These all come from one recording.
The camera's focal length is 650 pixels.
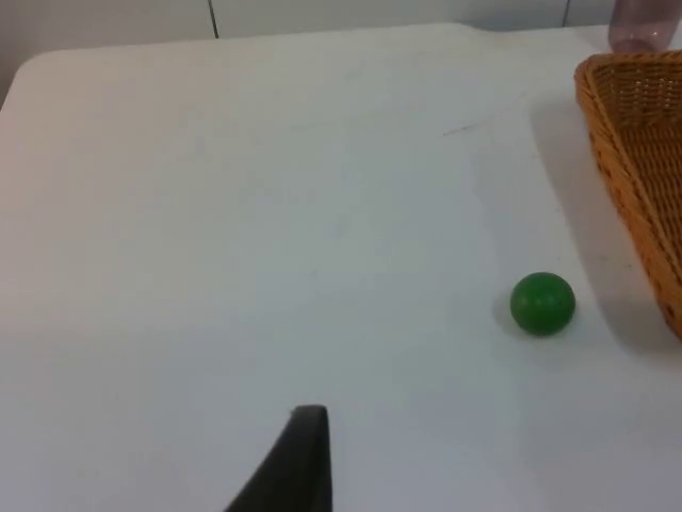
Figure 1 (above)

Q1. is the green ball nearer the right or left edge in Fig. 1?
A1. Right

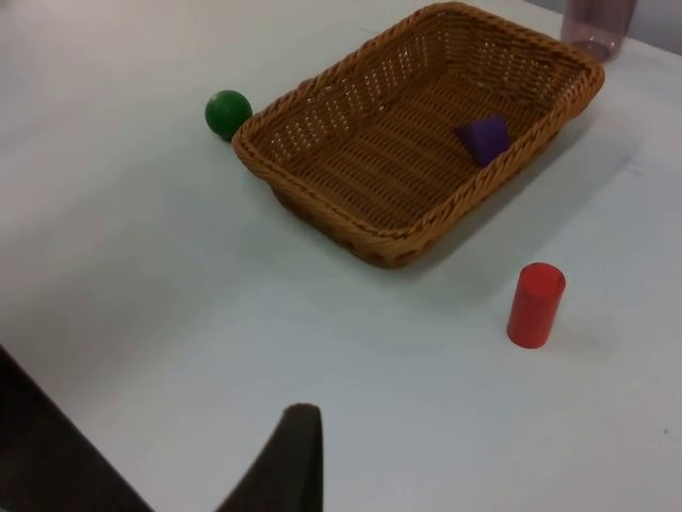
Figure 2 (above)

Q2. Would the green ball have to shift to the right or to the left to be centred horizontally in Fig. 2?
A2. Right

